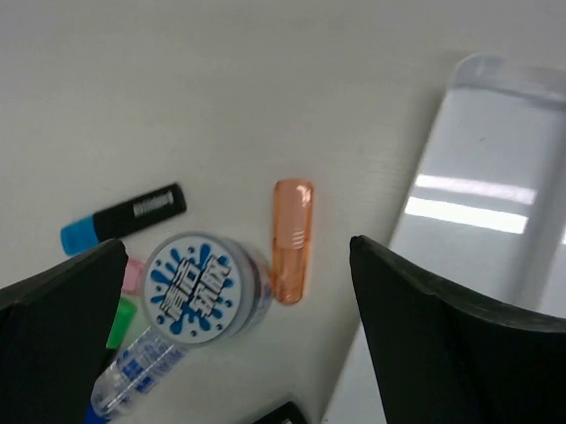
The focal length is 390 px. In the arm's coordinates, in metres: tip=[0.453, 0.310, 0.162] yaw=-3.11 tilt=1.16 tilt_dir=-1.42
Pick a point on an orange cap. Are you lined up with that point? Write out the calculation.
Orange cap: pixel (293, 192)
Spot straight below the gripper: (291, 269)
Error right in the picture: about 0.005 m
Error up in the picture: about 0.052 m
Picture right, in the arm's axes = (cos(yaw), sin(yaw)) = (cos(-3.11), sin(-3.11)) = (-1.000, -0.032)
Picture up, in the arm's axes = (-sin(yaw), cos(yaw)) = (0.032, -1.000)
Move = error right * picture right + error up * picture up = 0.005 * (-1.000, -0.032) + 0.052 * (0.032, -1.000) = (-0.003, -0.052) m
Target = tip + move = (0.453, 0.310) + (-0.003, -0.052) = (0.450, 0.258) m
Distance to move = sqrt((-0.003)^2 + (-0.052)^2) = 0.052 m
Lined up (within 0.02 m)? 0.052 >= 0.02, so no
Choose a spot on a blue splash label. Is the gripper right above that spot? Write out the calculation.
Blue splash label: pixel (192, 285)
Spot straight below the gripper: (291, 269)
Error right in the picture: about -0.045 m
Error up in the picture: about -0.012 m
Picture right, in the arm's axes = (cos(yaw), sin(yaw)) = (cos(-3.11), sin(-3.11)) = (-1.000, -0.032)
Picture up, in the arm's axes = (-sin(yaw), cos(yaw)) = (0.032, -1.000)
Move = error right * picture right + error up * picture up = -0.045 * (-1.000, -0.032) + (-0.012) * (0.032, -1.000) = (0.045, 0.013) m
Target = tip + move = (0.453, 0.310) + (0.045, 0.013) = (0.498, 0.323) m
Distance to move = sqrt(0.045^2 + 0.013^2) = 0.047 m
Lined up (within 0.02 m)? 0.047 >= 0.02, so no
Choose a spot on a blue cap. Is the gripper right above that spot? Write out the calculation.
Blue cap: pixel (77, 236)
Spot straight below the gripper: (291, 269)
Error right in the picture: about -0.166 m
Error up in the picture: about 0.029 m
Picture right, in the arm's axes = (cos(yaw), sin(yaw)) = (cos(-3.11), sin(-3.11)) = (-1.000, -0.032)
Picture up, in the arm's axes = (-sin(yaw), cos(yaw)) = (0.032, -1.000)
Move = error right * picture right + error up * picture up = -0.166 * (-1.000, -0.032) + 0.029 * (0.032, -1.000) = (0.167, -0.024) m
Target = tip + move = (0.453, 0.310) + (0.167, -0.024) = (0.620, 0.286) m
Distance to move = sqrt(0.167^2 + (-0.024)^2) = 0.169 m
Lined up (within 0.02 m)? 0.169 >= 0.02, so no
